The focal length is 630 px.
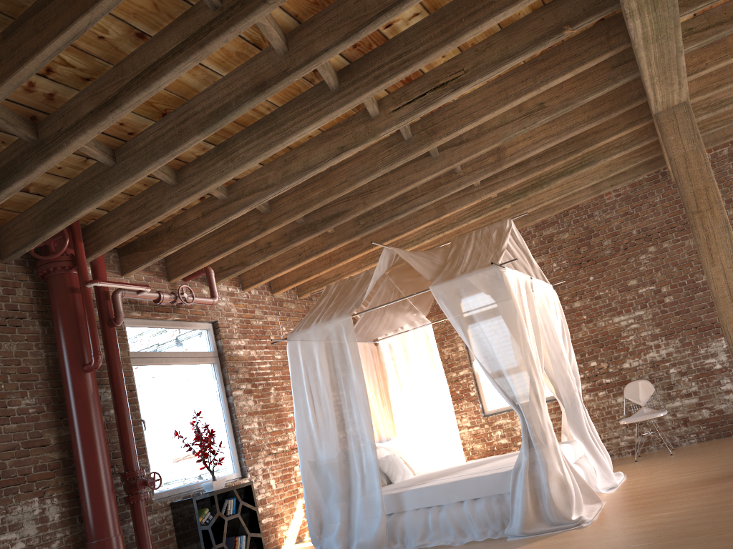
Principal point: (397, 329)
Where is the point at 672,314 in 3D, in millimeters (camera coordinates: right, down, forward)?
(3376, -174, 7765)

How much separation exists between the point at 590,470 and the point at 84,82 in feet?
17.5

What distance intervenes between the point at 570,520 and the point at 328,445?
7.25 feet

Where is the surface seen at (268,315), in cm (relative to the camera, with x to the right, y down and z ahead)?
(-166, -17, 811)

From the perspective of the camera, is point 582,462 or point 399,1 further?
point 582,462

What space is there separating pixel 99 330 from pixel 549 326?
421 centimetres

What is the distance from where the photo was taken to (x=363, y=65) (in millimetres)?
4337

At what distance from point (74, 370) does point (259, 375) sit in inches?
104

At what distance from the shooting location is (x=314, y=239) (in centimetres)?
732

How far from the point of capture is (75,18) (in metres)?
3.01

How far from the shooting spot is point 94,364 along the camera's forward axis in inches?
203

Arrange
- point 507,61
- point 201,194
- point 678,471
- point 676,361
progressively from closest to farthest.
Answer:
point 507,61, point 201,194, point 678,471, point 676,361

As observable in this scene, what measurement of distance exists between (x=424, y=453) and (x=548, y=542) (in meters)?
3.07

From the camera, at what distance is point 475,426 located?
349 inches

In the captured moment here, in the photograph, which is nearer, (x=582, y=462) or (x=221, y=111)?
(x=221, y=111)

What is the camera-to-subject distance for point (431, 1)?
4008mm

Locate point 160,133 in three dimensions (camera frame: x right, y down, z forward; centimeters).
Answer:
(-165, -136, 438)

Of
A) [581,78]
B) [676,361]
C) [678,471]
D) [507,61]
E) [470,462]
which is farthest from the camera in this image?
[676,361]

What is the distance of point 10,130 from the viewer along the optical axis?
12.8 feet

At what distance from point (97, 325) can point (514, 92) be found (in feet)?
13.8

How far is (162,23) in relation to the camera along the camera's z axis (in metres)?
3.54

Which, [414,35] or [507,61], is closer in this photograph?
[414,35]

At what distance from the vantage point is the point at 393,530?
542 cm
